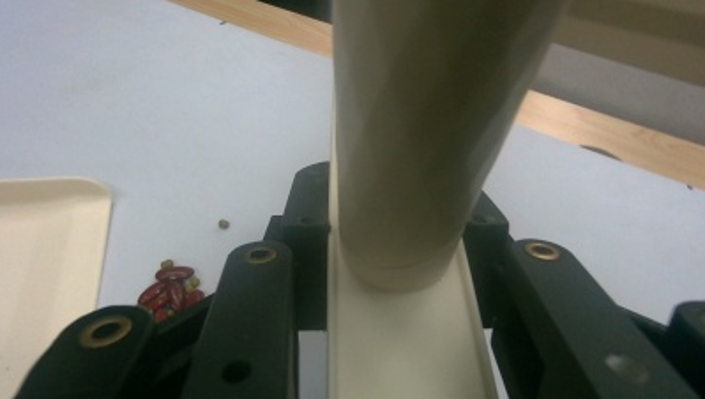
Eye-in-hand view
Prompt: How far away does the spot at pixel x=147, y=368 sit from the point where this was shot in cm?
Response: Approximately 5.6 cm.

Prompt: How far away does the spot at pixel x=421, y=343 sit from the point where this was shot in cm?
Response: Approximately 7.2 cm.

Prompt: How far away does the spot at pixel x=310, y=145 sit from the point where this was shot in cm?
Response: Approximately 25.1 cm.

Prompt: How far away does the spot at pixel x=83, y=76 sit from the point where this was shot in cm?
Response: Approximately 28.0 cm.

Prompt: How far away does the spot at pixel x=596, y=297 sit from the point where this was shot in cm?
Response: Approximately 6.2 cm.

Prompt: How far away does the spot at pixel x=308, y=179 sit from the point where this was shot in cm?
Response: Approximately 10.3 cm.

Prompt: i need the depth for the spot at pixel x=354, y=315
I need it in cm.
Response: Approximately 7.6 cm.

